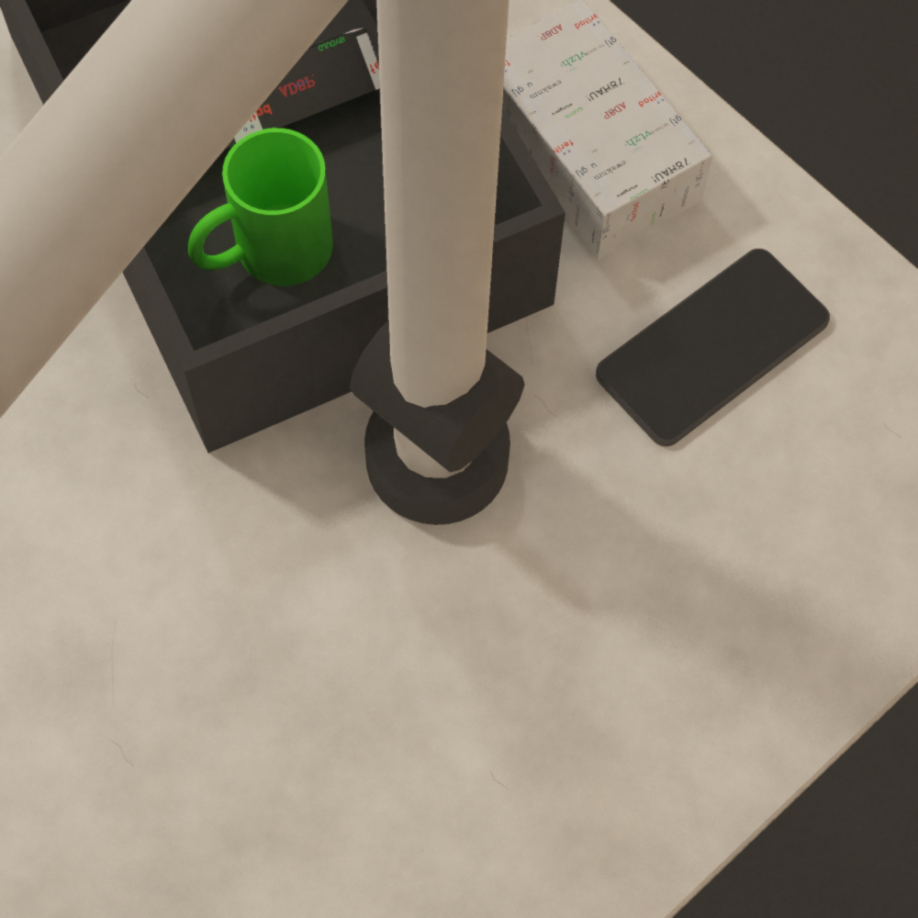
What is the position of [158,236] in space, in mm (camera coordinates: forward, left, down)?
(1238, 212, -157)

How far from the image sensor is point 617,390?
118.7 centimetres

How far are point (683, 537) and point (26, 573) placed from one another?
428 millimetres

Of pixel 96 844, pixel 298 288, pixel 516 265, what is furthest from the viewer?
pixel 298 288

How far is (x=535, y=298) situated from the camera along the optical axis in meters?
1.20

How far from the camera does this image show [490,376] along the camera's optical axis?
3.403 feet

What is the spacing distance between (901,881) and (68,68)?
129.5 cm

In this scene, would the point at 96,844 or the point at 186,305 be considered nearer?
the point at 96,844

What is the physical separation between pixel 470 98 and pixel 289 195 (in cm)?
48.7

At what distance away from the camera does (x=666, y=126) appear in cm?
121.4

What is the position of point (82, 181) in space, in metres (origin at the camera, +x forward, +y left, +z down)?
(0.581, 0.124, -0.092)

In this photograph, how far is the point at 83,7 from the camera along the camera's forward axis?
1307 mm

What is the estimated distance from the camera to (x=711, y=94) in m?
1.30

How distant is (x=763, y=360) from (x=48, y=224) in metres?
0.71

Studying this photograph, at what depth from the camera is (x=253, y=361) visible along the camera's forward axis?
43.03 inches

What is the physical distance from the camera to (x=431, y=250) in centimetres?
87.5

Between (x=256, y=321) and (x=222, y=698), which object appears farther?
(x=256, y=321)
